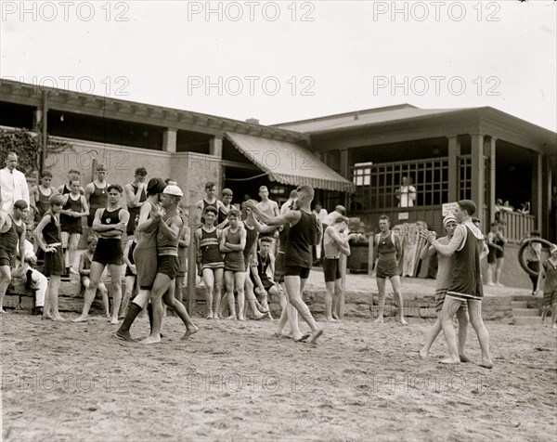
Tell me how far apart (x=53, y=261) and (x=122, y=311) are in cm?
131

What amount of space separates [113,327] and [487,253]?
1177 cm

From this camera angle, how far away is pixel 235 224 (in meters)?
11.3

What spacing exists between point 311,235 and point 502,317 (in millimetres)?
8175

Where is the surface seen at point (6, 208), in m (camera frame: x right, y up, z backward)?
(-3.90, 0.18, -10.98)

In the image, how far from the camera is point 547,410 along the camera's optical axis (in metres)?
6.72

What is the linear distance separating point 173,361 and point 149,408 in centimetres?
167

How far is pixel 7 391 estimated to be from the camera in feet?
18.8

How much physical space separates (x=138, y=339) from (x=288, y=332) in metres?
2.14

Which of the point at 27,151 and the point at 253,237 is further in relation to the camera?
the point at 27,151

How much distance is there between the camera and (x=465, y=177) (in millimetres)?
21453

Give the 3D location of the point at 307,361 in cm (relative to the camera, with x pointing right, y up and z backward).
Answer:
(29, -141, -770)

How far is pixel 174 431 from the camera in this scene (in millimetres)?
5000

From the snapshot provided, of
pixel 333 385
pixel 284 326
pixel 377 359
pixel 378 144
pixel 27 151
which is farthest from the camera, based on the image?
pixel 378 144

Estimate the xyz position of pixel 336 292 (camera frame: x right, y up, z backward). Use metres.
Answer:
(0.94, -1.17, -12.43)

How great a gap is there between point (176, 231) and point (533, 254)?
1376 cm

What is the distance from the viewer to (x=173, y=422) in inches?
205

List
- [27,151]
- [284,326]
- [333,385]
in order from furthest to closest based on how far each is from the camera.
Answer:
[27,151] > [284,326] > [333,385]

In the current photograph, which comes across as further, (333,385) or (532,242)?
(532,242)

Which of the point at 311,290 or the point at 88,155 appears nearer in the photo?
the point at 311,290

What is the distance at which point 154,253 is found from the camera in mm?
8102

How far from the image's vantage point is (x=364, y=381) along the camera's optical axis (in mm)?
7020

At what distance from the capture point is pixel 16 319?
376 inches
